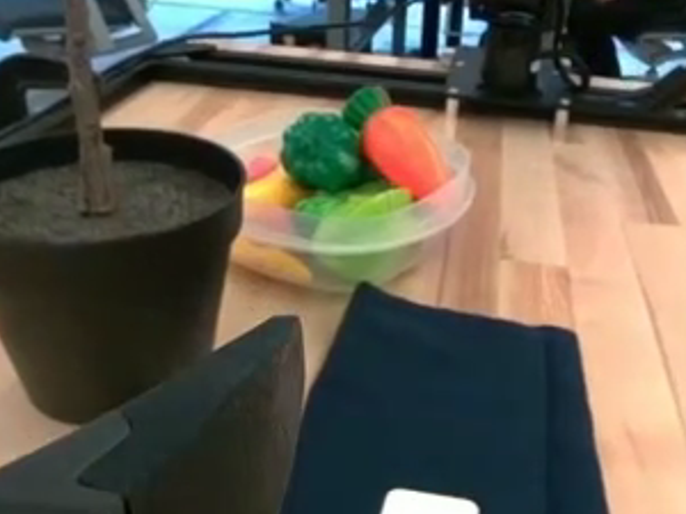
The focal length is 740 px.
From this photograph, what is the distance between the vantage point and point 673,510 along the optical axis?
291 mm

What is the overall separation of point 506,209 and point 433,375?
0.22m

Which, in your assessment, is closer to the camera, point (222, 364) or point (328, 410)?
point (222, 364)

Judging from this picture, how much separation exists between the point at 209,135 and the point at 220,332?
29.3cm

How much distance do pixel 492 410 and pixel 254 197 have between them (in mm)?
202

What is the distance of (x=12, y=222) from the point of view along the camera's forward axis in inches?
12.48

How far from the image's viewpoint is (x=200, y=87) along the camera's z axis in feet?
2.52

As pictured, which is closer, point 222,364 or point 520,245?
point 222,364

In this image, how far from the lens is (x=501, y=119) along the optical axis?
0.71m

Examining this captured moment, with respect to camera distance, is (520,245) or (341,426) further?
(520,245)

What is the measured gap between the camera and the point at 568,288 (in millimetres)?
438

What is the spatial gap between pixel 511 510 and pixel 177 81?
62.8 cm

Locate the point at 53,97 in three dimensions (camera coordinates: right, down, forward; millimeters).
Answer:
(-257, -145, 689)

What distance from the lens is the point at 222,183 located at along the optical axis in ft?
1.13

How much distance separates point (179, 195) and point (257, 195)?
0.388ft

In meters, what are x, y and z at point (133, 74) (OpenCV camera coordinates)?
(-0.204, -0.181, 0.747)

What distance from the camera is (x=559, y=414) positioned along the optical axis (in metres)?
0.33

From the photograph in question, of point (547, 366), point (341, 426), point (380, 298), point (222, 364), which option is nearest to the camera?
point (222, 364)

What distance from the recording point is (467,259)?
1.530ft

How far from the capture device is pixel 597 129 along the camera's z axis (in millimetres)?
696

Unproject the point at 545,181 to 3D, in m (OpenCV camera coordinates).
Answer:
(0.164, -0.061, 0.583)

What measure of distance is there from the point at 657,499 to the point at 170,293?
21.4 cm

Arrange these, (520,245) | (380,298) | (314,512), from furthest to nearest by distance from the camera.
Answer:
(520,245) > (380,298) > (314,512)
